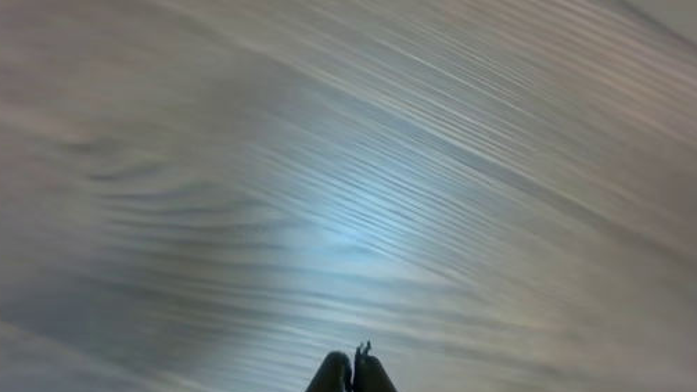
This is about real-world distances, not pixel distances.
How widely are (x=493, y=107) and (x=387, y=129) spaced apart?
0.083 m

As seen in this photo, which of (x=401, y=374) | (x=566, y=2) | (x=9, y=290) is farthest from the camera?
(x=566, y=2)

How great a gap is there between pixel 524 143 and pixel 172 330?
0.900 feet

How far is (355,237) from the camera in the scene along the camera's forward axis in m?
0.303

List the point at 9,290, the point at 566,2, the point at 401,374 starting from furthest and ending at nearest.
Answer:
the point at 566,2, the point at 401,374, the point at 9,290

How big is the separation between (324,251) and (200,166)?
9.6 cm

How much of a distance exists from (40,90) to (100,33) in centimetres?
4.8

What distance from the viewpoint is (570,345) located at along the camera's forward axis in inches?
13.11

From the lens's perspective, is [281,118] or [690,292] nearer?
[281,118]

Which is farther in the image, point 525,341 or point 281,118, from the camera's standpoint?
point 525,341

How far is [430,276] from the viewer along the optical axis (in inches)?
12.32

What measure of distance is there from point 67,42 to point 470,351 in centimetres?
32.9

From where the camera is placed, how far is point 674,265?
1.165 feet

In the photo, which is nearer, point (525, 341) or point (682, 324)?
point (525, 341)

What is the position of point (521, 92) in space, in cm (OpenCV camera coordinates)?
(12.8, -7.6, 33.3)

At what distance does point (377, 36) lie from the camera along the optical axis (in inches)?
12.30

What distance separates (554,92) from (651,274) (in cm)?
16.7

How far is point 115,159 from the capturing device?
27.6cm

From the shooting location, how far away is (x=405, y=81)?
1.034 feet

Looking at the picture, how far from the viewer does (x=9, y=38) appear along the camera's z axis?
0.267 metres

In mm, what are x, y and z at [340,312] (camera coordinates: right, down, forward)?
(-6, 78, 299)

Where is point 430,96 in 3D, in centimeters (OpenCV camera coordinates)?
(5.7, -7.0, 31.8)

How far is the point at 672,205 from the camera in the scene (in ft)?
1.170
